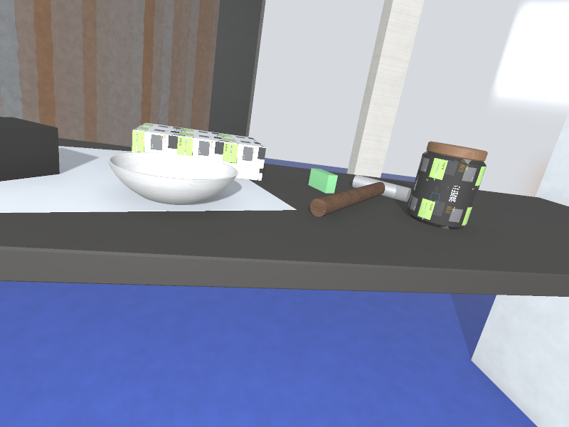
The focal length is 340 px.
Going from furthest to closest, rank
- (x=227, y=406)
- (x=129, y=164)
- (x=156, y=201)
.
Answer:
(x=227, y=406)
(x=129, y=164)
(x=156, y=201)

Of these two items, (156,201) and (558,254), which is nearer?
(156,201)

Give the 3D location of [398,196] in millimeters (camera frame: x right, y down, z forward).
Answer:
(217, -33, 638)

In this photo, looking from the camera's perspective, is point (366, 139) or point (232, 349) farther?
point (366, 139)

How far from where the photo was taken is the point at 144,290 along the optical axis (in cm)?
130.0

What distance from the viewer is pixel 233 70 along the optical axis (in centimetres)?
201.4

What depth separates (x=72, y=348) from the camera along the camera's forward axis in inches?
38.18

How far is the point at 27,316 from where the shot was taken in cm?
106.5

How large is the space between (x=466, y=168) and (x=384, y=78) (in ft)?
5.412

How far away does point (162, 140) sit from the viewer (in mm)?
548

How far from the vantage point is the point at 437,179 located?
1.595 ft

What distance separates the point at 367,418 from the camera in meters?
0.904

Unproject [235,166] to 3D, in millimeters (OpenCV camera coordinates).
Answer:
(-87, -83, 590)

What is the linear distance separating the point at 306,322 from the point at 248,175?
2.749ft

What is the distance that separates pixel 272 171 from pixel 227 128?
4.930 ft

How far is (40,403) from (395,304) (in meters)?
1.297

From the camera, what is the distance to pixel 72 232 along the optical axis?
29.2 centimetres
